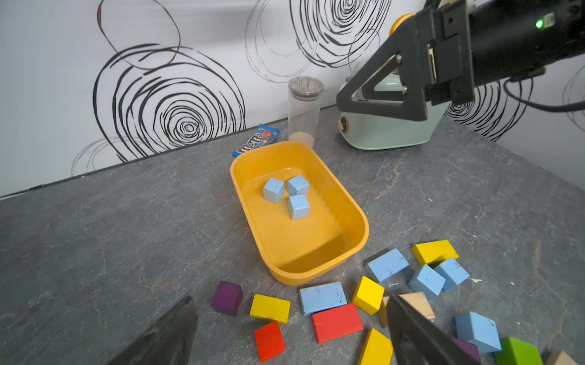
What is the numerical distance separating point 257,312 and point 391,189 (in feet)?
1.114

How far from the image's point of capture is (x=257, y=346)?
0.758 feet

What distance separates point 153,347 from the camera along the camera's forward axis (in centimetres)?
6.5

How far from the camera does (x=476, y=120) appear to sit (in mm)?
636

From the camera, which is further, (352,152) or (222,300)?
(352,152)

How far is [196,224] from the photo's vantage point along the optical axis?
0.360 metres

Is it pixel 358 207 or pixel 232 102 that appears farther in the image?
pixel 232 102

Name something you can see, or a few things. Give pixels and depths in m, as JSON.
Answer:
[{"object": "purple cube", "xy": [227, 297], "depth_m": 0.262}]

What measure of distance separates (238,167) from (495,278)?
1.498 ft

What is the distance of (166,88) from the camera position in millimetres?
450

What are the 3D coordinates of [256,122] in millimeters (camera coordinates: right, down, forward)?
(-102, -170, 601)

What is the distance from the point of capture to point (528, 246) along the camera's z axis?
360mm

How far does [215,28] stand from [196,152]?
251 mm

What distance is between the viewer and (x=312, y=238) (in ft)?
1.146

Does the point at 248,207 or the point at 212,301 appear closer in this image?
the point at 212,301

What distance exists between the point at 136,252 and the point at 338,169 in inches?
15.86

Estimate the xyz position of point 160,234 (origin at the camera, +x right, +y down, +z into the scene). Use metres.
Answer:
(-0.221, 0.080, 0.345)

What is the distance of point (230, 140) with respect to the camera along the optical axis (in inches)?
20.40
